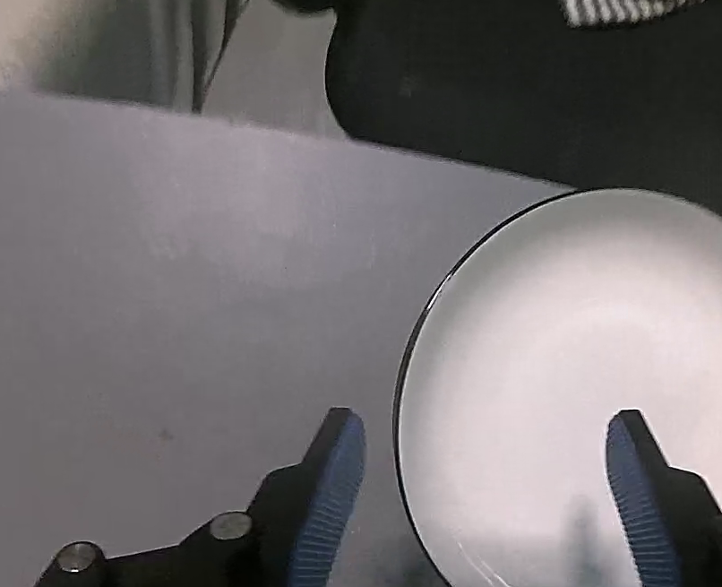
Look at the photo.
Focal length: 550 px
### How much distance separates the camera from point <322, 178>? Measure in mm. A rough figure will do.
232

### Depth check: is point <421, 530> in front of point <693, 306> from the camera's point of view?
yes

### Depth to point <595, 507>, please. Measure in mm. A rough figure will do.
200

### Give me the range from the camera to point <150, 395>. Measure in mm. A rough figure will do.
220

